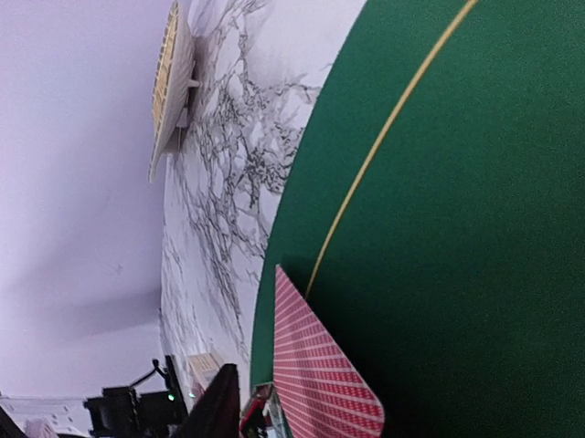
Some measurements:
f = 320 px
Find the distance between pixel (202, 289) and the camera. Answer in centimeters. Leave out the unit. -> 26.4
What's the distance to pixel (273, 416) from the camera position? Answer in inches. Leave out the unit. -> 5.2
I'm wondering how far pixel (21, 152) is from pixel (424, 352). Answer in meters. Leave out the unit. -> 0.567
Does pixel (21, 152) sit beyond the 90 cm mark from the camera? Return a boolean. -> false
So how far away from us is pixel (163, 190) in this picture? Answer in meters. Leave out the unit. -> 0.525
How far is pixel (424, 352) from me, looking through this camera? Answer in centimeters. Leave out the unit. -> 6.8
